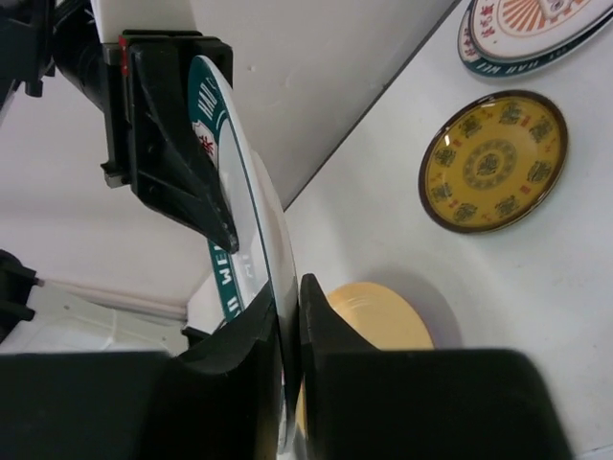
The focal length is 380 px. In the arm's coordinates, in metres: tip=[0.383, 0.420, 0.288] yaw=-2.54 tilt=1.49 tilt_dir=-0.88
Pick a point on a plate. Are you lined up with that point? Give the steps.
Plate: at (244, 219)
Spot straight below the gripper: (549, 373)
Offset right in the image ~ -0.049 m
Offset up in the image ~ 0.056 m
Image right, in the arm's axes = (cos(yaw), sin(yaw)) = (cos(-2.54), sin(-2.54)) = (-0.824, -0.566)
Image up, in the arm's axes = (-sin(yaw), cos(yaw)) = (0.566, -0.824)
Move = offset right * image right + offset up * image up = -0.049 * (-0.824, -0.566) + 0.056 * (0.566, -0.824) = (0.072, -0.018) m
Goal = tip + move = (0.383, 0.420) + (0.072, -0.018) = (0.455, 0.402) m
Length of the move = sqrt(0.072**2 + (-0.018)**2) = 0.074 m
Lined up (within 0.02 m)? 0.074 >= 0.02, so no
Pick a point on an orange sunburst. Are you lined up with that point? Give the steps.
Orange sunburst: at (536, 28)
Spot straight below the gripper: (549, 373)
Offset right in the image ~ 0.104 m, after correcting for the viewing angle (in raw pixels, the point is left of the landing spot)
Offset up in the image ~ 0.318 m
Image right, in the arm's axes = (cos(yaw), sin(yaw)) = (cos(-2.54), sin(-2.54)) = (-0.824, -0.566)
Image up, in the arm's axes = (-sin(yaw), cos(yaw)) = (0.566, -0.824)
Move = offset right * image right + offset up * image up = 0.104 * (-0.824, -0.566) + 0.318 * (0.566, -0.824) = (0.094, -0.321) m
Goal = tip + move = (0.383, 0.420) + (0.094, -0.321) = (0.477, 0.099) m
Length of the move = sqrt(0.094**2 + (-0.321)**2) = 0.334 m
Lined up (within 0.02 m)? 0.334 >= 0.02, so no
